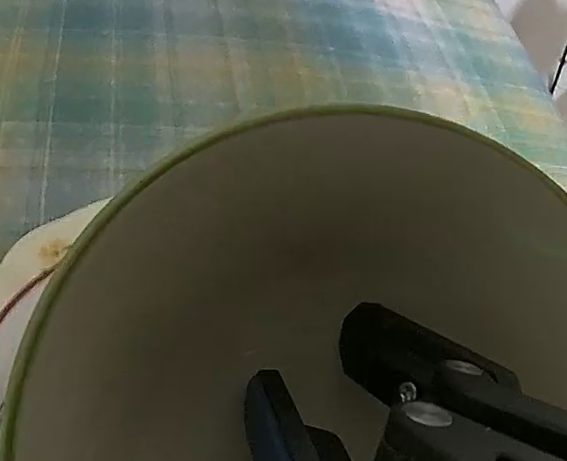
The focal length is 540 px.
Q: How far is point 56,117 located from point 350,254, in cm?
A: 18.0
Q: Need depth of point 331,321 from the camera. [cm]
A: 13.0
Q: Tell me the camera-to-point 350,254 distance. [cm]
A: 12.5
